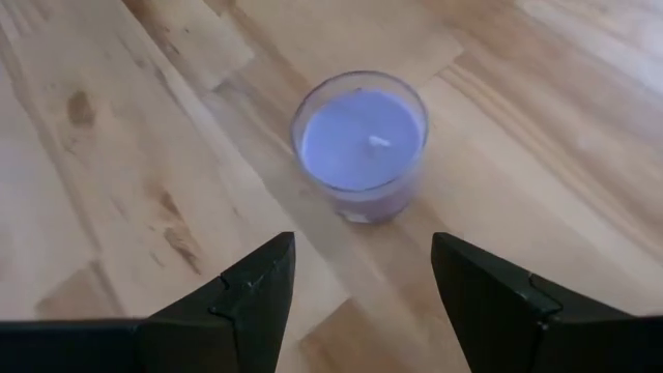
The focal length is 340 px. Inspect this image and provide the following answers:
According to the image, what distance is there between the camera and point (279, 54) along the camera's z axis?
20.1cm

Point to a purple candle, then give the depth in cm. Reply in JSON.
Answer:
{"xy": [361, 144], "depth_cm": 13.0}

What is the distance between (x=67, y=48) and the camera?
242 mm

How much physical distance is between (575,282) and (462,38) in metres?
0.131

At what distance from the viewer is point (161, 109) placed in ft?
0.670

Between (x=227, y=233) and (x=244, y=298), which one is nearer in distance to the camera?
(x=244, y=298)

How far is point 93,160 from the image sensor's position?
0.657ft

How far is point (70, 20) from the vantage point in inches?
9.97

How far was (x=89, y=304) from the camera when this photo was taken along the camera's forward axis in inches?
6.64

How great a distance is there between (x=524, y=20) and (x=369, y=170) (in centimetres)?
13.3

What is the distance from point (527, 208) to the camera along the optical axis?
14.5 centimetres

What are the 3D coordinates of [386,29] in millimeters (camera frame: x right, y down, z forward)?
(29, -92, 193)

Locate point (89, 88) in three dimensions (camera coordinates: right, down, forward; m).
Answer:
(-0.166, -0.067, 0.223)

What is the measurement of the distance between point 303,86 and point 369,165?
86mm

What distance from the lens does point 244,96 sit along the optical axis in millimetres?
195

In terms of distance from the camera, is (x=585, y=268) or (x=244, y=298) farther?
(x=585, y=268)

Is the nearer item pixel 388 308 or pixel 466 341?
pixel 466 341

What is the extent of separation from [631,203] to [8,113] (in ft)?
1.202
